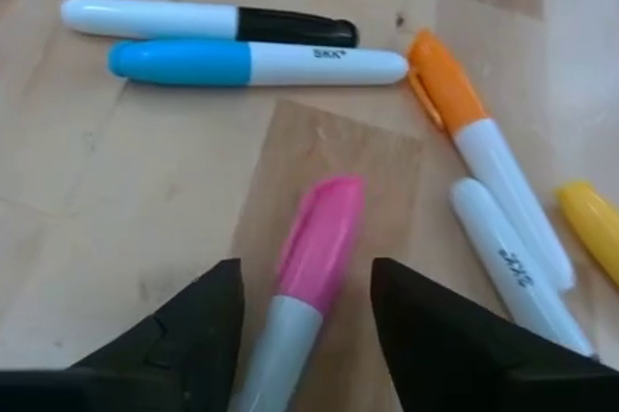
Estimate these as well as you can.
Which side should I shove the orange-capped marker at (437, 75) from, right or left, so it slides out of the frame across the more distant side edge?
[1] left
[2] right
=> [2] right
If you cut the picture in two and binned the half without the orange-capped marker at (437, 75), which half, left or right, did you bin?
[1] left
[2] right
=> [1] left
